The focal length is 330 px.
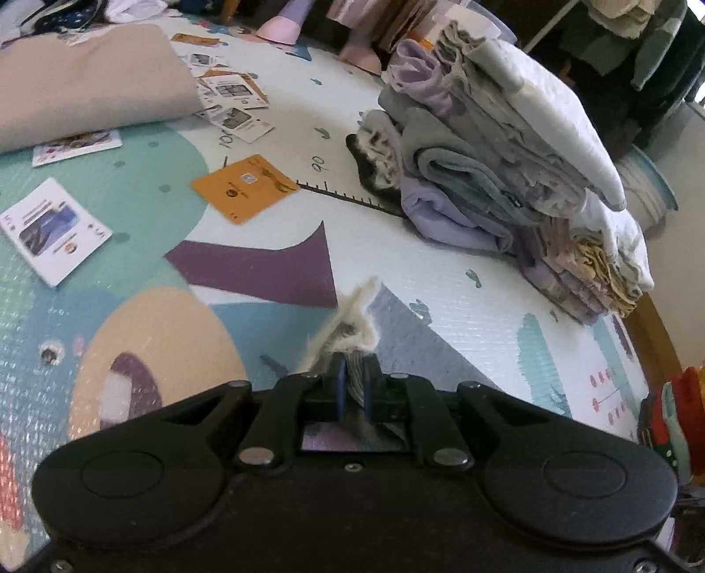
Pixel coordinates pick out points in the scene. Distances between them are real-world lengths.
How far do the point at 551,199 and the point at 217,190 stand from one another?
0.345 m

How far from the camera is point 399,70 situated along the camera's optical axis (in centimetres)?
30.2

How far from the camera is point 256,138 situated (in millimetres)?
294

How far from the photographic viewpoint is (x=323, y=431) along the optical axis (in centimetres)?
15.8

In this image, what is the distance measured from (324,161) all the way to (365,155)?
0.045 meters

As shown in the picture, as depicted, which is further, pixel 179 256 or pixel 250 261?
pixel 250 261

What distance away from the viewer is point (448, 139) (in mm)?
260

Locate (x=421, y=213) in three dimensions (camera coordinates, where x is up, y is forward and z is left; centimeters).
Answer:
(7.2, 31.2, -6.7)

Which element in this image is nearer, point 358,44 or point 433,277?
point 433,277

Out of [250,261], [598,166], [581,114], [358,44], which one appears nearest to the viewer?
[250,261]

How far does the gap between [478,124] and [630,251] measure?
1.149ft

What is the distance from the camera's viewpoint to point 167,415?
0.217 ft

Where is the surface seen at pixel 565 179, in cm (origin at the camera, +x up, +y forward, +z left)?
(11.8, 29.4, -23.5)

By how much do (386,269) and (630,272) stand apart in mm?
405

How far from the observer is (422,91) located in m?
0.259

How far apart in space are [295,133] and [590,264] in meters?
0.403

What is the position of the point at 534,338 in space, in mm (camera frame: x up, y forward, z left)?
(-64, 352, -221)

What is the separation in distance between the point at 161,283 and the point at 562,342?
475 millimetres

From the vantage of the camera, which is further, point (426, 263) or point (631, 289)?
point (631, 289)

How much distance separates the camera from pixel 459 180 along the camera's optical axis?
0.947 ft

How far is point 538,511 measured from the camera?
0.041 metres

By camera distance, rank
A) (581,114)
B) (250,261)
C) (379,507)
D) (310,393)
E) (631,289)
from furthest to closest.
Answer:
(631,289) > (581,114) > (250,261) > (310,393) > (379,507)

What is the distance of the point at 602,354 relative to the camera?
477 millimetres
